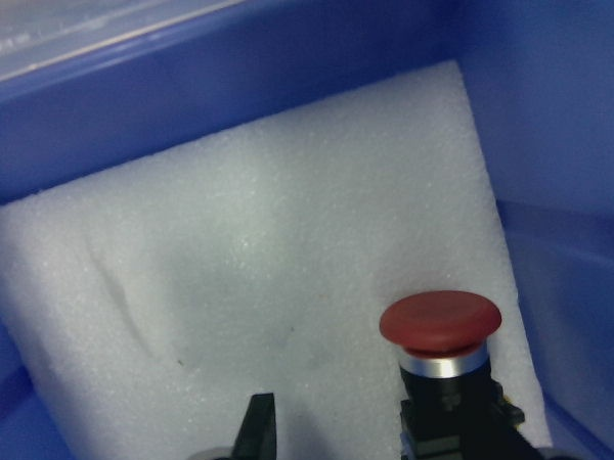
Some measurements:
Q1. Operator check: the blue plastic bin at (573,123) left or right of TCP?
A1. right

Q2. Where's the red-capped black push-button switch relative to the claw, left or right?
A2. right

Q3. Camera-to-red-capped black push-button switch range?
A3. 5.7 inches

